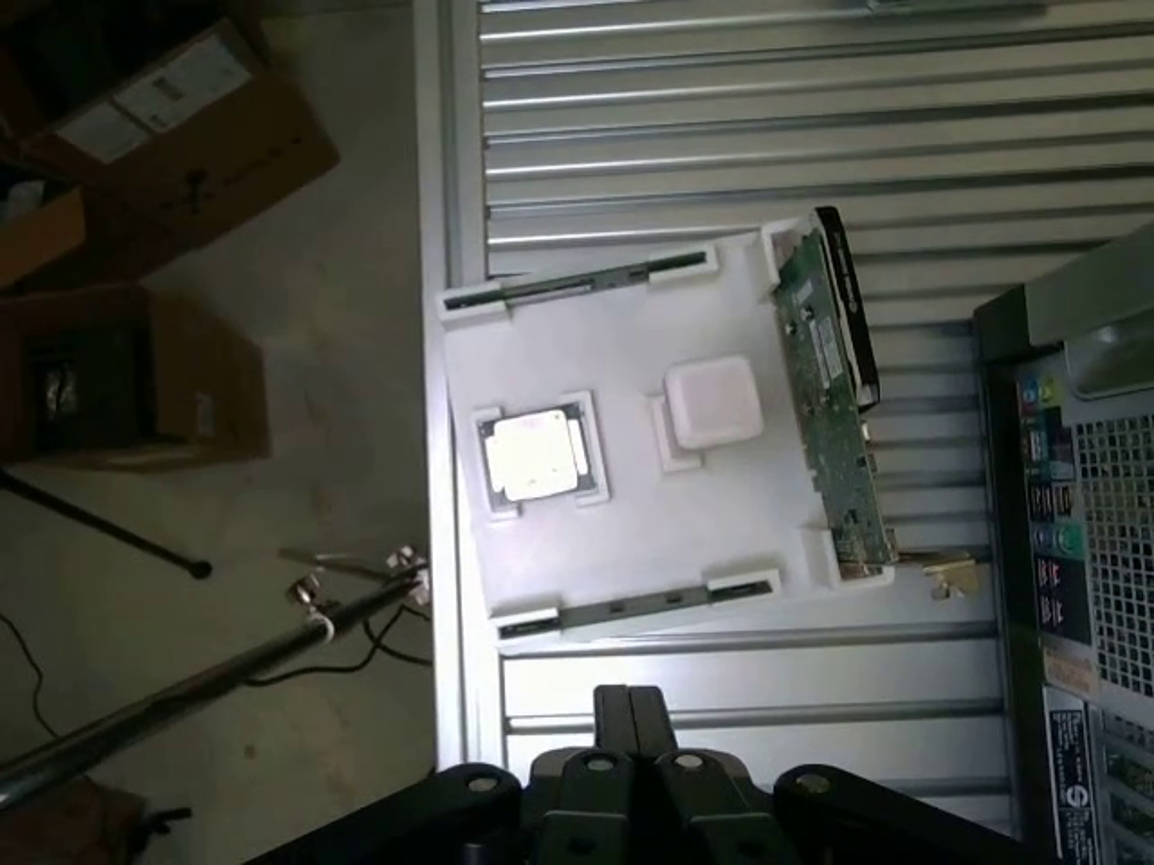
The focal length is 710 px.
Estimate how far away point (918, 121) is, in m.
0.387
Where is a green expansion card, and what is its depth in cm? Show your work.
Position in the image: (832, 364)
Opposite edges: (803, 226), (872, 572)
Size in pixels = √((872 - 803)² + (572 - 226)²) = 353 px
Actual size ≈ 15.8 cm
Distance from the camera = focal length × actual size / size in pixels = 710 × 15.8 / 353 = 31.8 cm
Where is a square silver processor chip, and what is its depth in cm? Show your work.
Position in the image: (534, 451)
Opposite edges: (486, 466), (585, 445)
Size in pixels = √((585 - 486)² + (466 - 445)²) = 101 px
Actual size ≈ 5.2 cm
Distance from the camera = focal length × actual size / size in pixels = 710 × 5.2 / 101 = 36.6 cm
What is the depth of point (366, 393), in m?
1.252
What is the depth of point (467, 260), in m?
0.395
